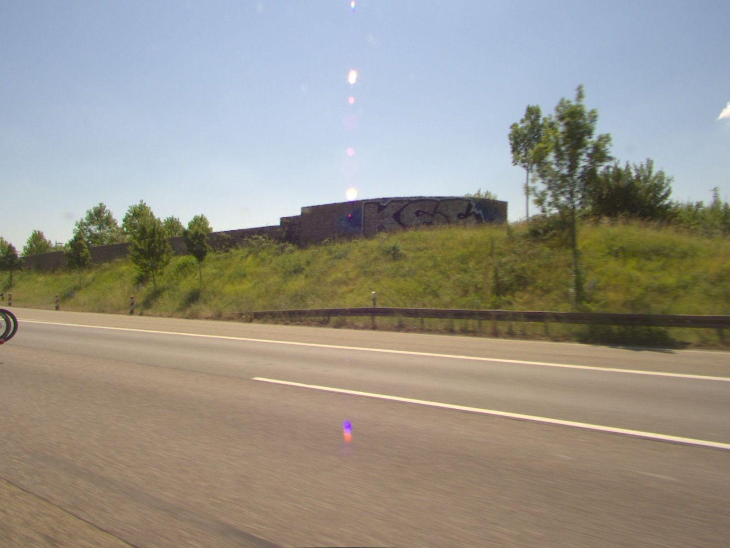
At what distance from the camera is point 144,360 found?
9.08 metres

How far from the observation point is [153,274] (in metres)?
35.2

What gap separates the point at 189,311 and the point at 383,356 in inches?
593

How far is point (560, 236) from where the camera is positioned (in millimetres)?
19749

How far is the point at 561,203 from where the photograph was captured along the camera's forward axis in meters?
16.2

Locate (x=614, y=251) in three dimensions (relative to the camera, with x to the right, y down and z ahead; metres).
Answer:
(9.75, -0.85, 18.04)

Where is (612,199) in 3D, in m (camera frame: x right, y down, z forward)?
(13.14, -3.79, 24.52)

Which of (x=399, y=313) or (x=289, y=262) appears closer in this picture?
(x=399, y=313)

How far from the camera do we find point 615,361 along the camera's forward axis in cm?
943

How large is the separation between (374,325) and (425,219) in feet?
40.5

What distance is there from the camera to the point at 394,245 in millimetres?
23765

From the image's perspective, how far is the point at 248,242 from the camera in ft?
108

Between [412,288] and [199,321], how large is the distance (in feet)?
31.6

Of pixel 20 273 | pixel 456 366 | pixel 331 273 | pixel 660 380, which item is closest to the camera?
pixel 660 380

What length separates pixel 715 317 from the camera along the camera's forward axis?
11376mm

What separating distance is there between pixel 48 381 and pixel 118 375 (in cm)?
99

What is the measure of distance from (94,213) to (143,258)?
41.7 metres

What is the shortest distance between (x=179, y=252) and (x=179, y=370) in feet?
111

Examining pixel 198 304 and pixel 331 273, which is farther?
pixel 198 304

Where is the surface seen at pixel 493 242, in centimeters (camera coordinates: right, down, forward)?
(586, -138, 2078)

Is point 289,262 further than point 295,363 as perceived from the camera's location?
Yes

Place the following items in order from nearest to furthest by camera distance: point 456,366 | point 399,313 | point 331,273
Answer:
point 456,366 < point 399,313 < point 331,273

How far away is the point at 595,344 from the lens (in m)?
12.2
